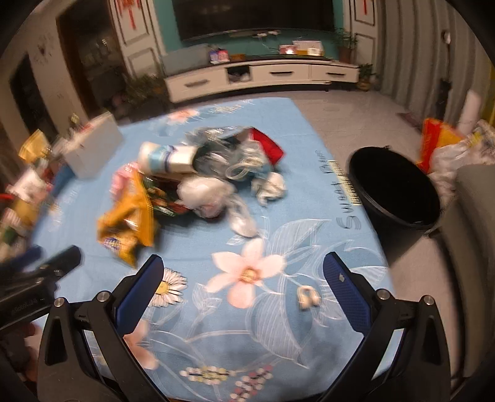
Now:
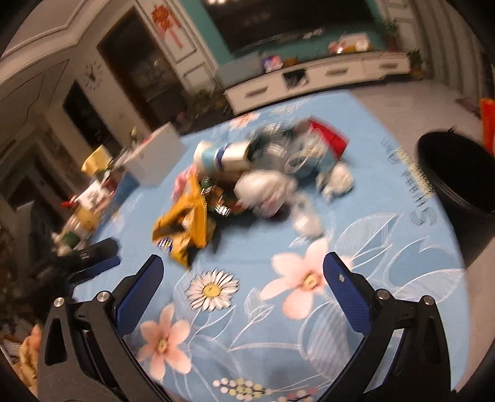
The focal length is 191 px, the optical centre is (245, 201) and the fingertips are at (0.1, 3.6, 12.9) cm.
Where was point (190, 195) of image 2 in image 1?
[136, 195]
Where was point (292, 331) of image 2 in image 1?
[239, 319]
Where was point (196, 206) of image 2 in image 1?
[142, 207]
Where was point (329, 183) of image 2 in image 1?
[264, 188]
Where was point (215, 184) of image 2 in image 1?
[157, 184]
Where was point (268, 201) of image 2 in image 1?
[209, 204]
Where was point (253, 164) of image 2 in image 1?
[196, 168]
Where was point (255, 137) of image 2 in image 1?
[200, 142]
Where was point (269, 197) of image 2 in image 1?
[209, 201]
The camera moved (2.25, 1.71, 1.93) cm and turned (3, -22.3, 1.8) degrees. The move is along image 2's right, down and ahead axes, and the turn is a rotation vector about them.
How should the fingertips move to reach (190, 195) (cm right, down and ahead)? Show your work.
Match in image 1: (136, 195)
Lens distortion: too large to triangulate
Estimated depth ≈ 23.8 cm
Right of the camera ≈ -7.0 cm
Down from the camera ≈ -0.8 cm
Offset = (right, down, depth) - fingertips = (-7.0, -0.8, 23.8) - (0.1, 3.6, 12.9) = (-7.1, -4.4, 10.9) cm
Is that point where the fingertips would close? no
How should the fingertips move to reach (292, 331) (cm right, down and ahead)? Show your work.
Match in image 1: (239, 319)
Lens distortion: too large to triangulate
Estimated depth ≈ 14.7 cm
Right of the camera ≈ 4.5 cm
Down from the camera ≈ 12.5 cm
Offset = (right, down, depth) - fingertips = (4.5, 12.5, 14.7) - (0.1, 3.6, 12.9) = (4.4, 8.9, 1.8) cm
Is that point where the fingertips would close? no
